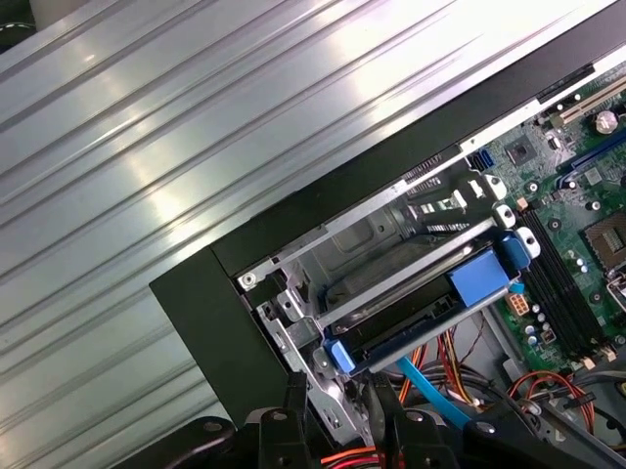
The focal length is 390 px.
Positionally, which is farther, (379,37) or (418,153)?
(379,37)

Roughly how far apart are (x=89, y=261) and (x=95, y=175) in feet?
0.264

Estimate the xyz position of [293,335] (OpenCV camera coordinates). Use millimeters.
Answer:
(-10, 51, 206)

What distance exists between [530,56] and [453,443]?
174 millimetres

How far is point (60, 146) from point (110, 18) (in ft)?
0.414

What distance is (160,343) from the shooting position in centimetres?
36.0

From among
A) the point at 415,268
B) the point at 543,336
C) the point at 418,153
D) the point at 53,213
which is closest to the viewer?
the point at 418,153

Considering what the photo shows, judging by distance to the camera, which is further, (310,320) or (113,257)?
(113,257)

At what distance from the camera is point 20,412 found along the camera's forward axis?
0.360 metres

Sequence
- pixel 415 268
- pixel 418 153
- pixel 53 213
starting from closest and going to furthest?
pixel 418 153 → pixel 415 268 → pixel 53 213

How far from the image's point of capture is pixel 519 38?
0.354 m

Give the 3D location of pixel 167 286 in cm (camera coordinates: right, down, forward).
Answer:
(-6.9, 2.3, 18.4)

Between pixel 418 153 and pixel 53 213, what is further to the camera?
pixel 53 213

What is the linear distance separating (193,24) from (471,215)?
30.0 cm

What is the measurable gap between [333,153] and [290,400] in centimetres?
26.5

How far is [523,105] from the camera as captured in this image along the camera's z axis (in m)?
0.186

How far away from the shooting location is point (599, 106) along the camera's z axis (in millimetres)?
334

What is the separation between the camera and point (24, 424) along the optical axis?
360mm

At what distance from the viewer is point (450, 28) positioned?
35.3 centimetres

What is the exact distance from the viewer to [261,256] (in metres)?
0.183

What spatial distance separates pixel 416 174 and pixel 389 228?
165mm

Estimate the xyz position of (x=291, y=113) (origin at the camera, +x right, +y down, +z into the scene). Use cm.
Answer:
(-1.9, -11.6, 35.5)

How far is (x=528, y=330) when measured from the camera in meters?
0.331
